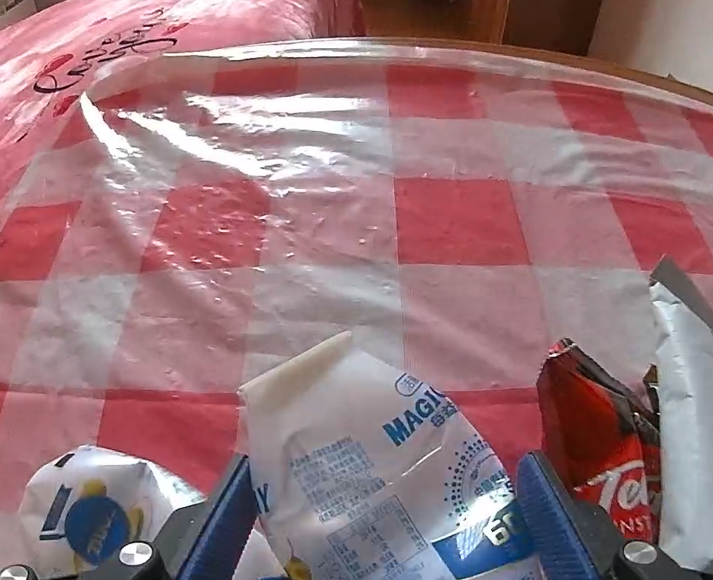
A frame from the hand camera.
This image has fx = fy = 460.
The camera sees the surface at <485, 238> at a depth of 194 mm.
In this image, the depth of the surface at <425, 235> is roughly 195 mm.
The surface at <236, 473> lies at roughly 99 mm from the camera.
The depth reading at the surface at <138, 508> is 116 mm.
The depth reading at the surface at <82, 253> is 197 mm.
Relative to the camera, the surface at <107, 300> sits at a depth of 181 mm.
